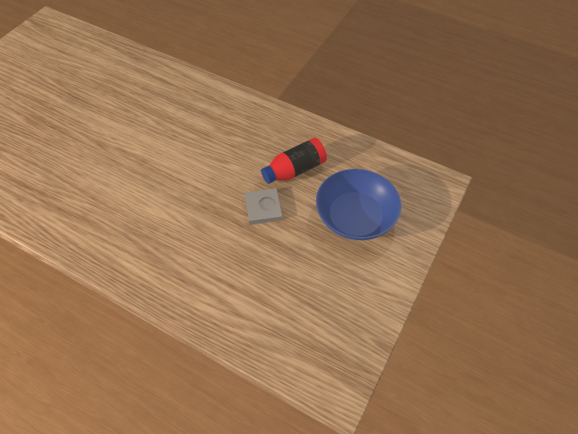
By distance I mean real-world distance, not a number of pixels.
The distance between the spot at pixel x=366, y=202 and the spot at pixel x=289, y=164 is 150 mm.
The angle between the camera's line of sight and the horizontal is 56 degrees.
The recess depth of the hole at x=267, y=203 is 3 mm.
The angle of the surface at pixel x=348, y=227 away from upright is 90 degrees.
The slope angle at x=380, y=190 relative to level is 49 degrees.
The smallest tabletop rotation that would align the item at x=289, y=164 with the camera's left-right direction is 33 degrees.
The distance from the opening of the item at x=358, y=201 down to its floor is 34 mm.
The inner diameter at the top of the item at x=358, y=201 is 138 mm.
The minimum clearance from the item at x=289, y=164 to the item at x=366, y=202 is 47 mm.
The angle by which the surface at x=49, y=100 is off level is 0 degrees.
